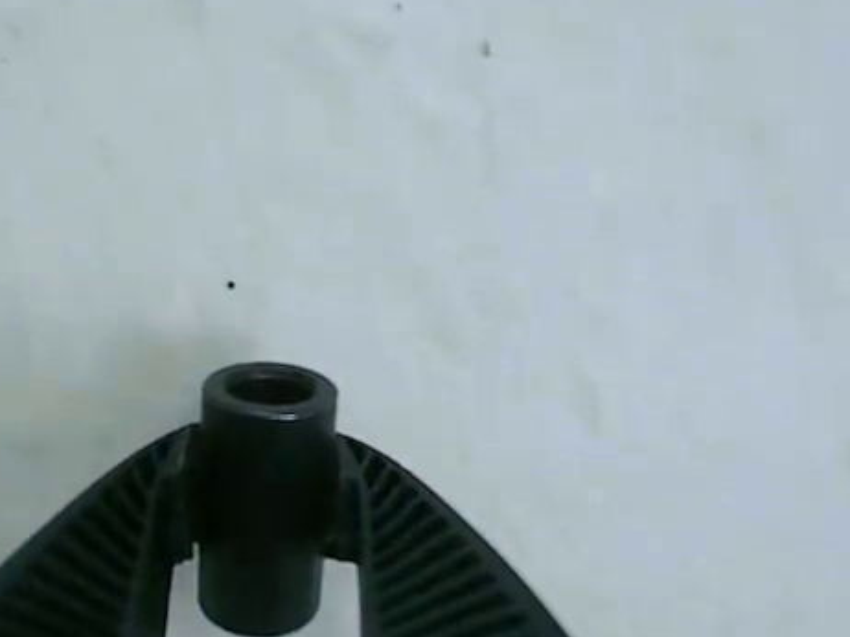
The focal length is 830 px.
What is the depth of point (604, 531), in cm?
13.8
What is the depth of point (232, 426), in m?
0.11
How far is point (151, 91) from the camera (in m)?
0.13
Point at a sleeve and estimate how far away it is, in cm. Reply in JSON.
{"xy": [264, 518], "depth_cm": 11.6}
